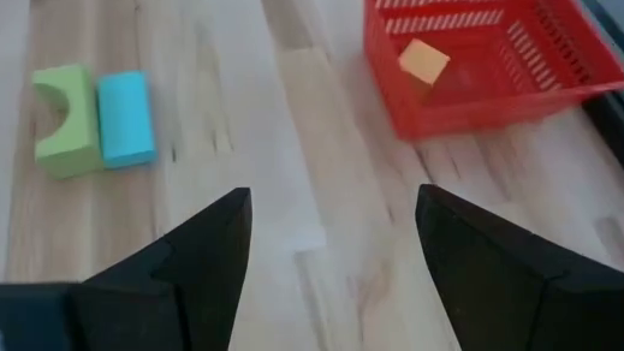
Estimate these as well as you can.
Operator: Hit the light blue block at (129,148) from its left side, as seen in the image: would it move toward the picture's middle?
Robot: yes
Operator: Which side edge, left or right, could the green arch block at (67,153) reach only after the longer sideways trip?
Robot: right
Operator: If the camera had to dodge the light blue block at (129,148), which way should it dodge, left or right?
Robot: right
